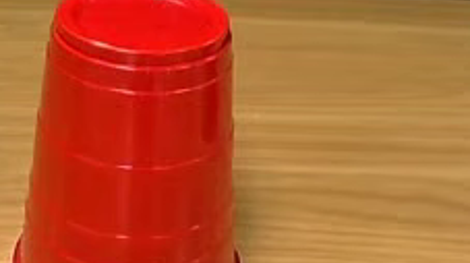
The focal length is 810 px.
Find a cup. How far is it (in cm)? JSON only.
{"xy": [125, 259], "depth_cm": 28.5}
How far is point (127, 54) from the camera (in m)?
0.258
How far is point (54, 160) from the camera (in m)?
0.282
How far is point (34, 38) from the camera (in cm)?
51.5
